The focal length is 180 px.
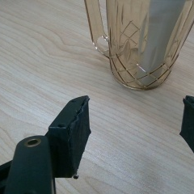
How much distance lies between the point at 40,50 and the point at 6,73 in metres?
0.049

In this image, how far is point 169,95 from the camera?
0.180m

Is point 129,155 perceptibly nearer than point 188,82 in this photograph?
Yes

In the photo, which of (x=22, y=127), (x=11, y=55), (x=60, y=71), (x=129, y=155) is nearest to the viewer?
(x=129, y=155)

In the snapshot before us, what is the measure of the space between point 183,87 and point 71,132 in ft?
0.517

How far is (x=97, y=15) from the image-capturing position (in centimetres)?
19.2

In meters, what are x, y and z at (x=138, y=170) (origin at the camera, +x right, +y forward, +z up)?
(0.034, 0.141, -0.060)

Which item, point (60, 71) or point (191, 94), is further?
point (60, 71)

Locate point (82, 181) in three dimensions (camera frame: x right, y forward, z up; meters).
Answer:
(-0.011, 0.141, -0.066)

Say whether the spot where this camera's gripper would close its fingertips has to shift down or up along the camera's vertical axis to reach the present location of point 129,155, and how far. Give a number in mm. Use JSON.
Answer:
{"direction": "down", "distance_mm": 44}

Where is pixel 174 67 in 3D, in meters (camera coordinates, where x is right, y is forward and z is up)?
(0.094, 0.203, 0.036)

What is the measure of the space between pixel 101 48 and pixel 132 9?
0.108 meters

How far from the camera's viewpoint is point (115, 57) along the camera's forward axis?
0.173 meters

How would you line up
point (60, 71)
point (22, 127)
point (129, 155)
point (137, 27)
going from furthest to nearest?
1. point (60, 71)
2. point (22, 127)
3. point (129, 155)
4. point (137, 27)

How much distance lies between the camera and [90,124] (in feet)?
0.553

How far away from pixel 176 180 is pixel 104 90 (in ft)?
0.355

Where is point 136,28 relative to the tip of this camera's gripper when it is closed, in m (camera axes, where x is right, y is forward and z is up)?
(0.005, 0.019, 0.058)

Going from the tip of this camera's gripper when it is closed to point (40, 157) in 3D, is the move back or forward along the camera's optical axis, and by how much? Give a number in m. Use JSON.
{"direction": "back", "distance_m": 0.049}

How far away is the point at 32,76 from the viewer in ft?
0.684

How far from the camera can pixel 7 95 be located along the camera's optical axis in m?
0.194

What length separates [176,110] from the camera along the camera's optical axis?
0.170 m

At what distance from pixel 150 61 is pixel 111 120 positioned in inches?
2.60

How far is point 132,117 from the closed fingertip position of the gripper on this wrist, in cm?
6.2

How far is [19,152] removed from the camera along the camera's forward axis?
2.55 inches

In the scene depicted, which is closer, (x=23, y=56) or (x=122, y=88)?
(x=122, y=88)

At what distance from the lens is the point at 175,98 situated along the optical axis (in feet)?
0.584

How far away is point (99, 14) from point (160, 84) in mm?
102
